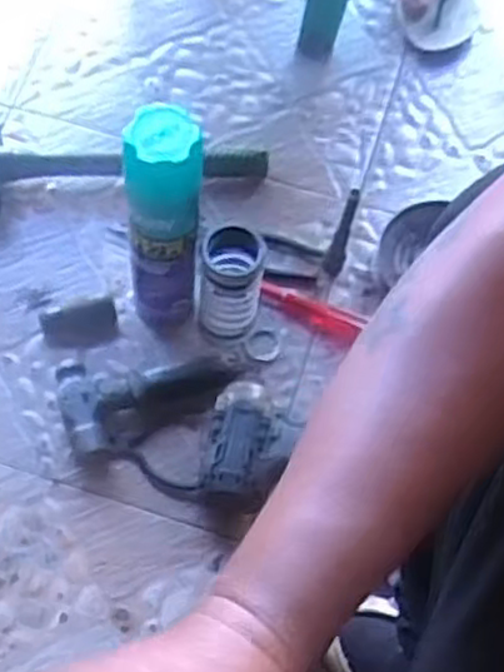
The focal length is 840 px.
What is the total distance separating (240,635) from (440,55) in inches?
37.72

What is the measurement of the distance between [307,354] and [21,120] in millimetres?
435

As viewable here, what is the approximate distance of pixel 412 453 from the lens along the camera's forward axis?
303mm

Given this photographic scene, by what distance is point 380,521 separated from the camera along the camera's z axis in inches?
11.54

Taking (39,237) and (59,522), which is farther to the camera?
(39,237)

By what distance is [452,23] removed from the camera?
1.117 m

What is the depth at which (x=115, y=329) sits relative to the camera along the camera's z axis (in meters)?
0.883

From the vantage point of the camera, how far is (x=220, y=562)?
771 mm

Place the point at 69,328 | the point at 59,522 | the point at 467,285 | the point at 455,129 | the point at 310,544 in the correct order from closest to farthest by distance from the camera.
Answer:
the point at 310,544 < the point at 467,285 < the point at 59,522 < the point at 69,328 < the point at 455,129

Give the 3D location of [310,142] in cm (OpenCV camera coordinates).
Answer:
(6.3, -21.3, 104.1)

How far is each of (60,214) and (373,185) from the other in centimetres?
35.2

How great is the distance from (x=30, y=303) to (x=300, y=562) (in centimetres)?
66.6

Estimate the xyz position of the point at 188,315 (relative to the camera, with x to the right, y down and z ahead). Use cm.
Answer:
(-6.8, -1.7, 89.9)

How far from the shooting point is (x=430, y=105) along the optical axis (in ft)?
3.556

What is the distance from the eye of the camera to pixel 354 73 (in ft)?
3.583

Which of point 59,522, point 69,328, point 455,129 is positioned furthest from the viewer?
point 455,129

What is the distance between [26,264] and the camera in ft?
3.000

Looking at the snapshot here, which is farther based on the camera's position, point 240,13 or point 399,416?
point 240,13

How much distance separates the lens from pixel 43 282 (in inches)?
35.58

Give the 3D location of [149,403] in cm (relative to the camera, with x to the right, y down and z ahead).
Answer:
(-10.2, 6.8, 82.7)

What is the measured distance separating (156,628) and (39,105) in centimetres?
62.9

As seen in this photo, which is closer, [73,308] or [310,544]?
[310,544]

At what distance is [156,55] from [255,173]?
212 mm
